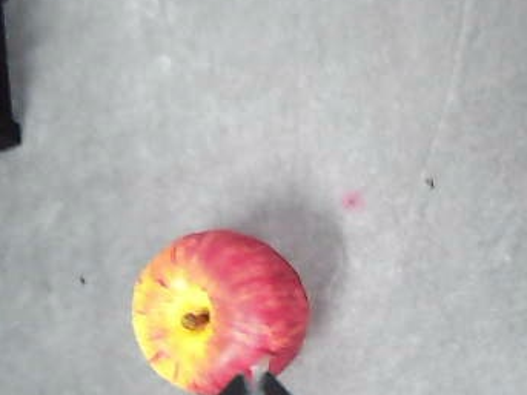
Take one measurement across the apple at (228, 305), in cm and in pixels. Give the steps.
Actual size ≈ 7.4 cm
Edges: (138, 337), (300, 280)
Size in pixels = sqrt((300 - 138)^2 + (337 - 280)^2) = 172 px
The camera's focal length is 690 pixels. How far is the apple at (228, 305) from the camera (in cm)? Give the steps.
Distance = focal length * actual size / size in pixels = 690 * 7.4 / 172 = 29.7 cm
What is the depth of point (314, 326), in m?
0.33
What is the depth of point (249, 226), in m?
0.35
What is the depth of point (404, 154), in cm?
32.4
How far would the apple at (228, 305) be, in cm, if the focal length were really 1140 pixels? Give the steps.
Distance = focal length * actual size / size in pixels = 1140 * 7.4 / 172 = 49.0 cm
